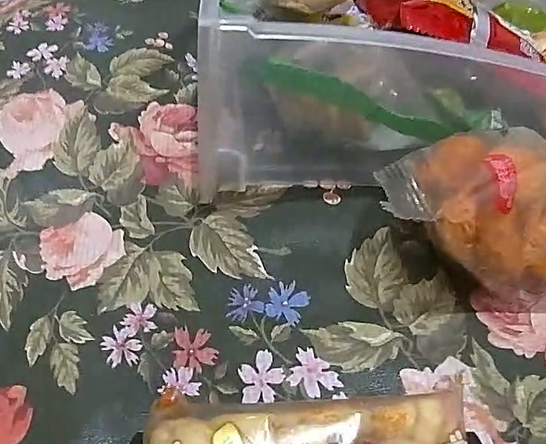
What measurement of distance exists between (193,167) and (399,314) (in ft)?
0.33

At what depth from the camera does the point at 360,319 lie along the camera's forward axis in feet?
0.46

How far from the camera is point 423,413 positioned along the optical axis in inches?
3.58

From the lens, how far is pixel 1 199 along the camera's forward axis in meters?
0.17

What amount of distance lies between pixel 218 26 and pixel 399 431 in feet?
0.36

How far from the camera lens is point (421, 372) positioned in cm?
12.6

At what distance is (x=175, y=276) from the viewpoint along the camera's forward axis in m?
0.16

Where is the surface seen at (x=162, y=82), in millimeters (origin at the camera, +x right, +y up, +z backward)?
(-55, 71, -223)

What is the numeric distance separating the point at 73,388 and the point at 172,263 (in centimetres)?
5.6

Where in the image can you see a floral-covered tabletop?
(17, 251)

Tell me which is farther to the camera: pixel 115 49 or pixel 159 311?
pixel 115 49

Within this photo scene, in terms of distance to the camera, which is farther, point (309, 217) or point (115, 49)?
point (115, 49)

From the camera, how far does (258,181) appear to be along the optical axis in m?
0.18

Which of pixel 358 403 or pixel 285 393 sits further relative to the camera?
pixel 285 393

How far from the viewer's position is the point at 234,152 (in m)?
0.16

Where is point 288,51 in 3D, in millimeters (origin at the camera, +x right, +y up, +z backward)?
(4, 49, -128)

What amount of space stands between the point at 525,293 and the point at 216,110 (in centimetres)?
11.6

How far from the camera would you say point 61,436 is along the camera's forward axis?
113 mm
